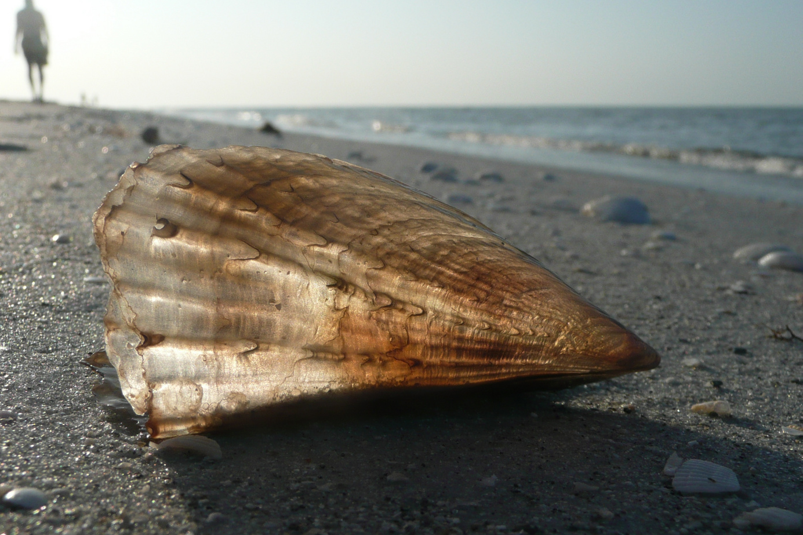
What's the range from the camera to the large seashell at (323, 291)? Answer in cm.
30.2
What's the physical length of the white ribbed shell fragment at (192, 446)? Answer in cm.
2.1
Depth estimate for the white ribbed shell fragment at (192, 446), please. Answer in cm.
28.8
How long is the large seashell at (323, 291) please? Answer in cm.
17.5
